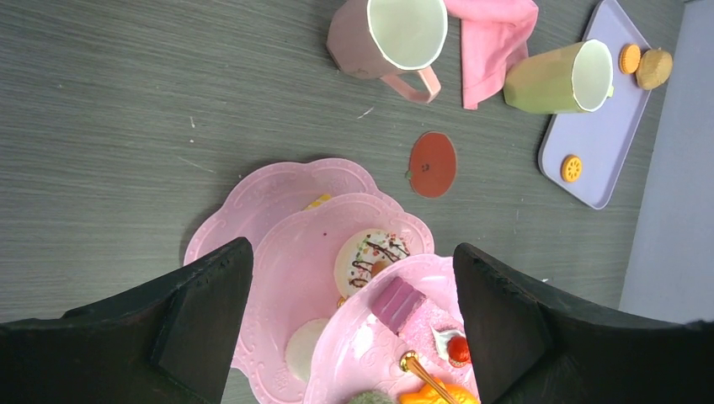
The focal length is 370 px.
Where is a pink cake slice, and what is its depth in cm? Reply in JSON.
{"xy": [395, 305], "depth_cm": 20.1}
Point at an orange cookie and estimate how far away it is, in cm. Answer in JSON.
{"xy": [631, 54], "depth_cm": 62.5}
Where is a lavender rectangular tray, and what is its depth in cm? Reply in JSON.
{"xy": [594, 135], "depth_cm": 62.9}
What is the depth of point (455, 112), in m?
0.48
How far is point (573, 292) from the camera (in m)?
0.68
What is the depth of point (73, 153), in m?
0.30
